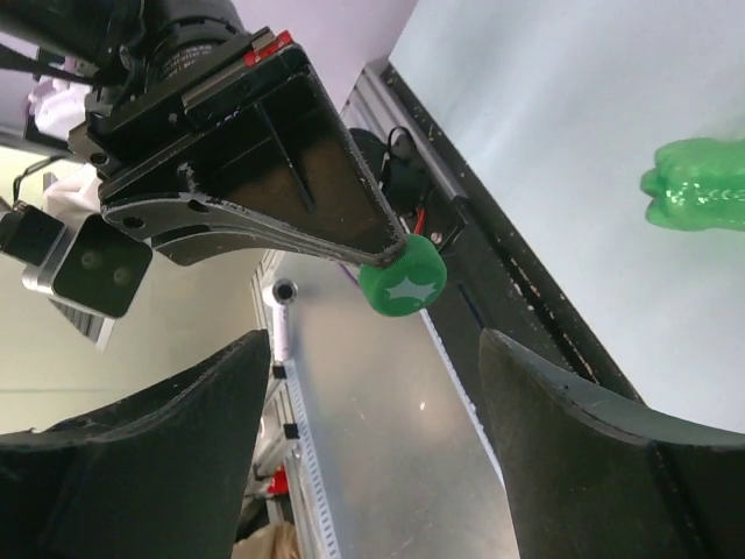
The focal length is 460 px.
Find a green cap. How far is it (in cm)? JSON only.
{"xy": [399, 290], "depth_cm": 15.5}
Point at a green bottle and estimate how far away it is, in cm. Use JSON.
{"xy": [694, 185], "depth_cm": 28.6}
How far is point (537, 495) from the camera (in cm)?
9.5
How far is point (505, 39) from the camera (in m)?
0.510
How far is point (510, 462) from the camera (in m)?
0.115
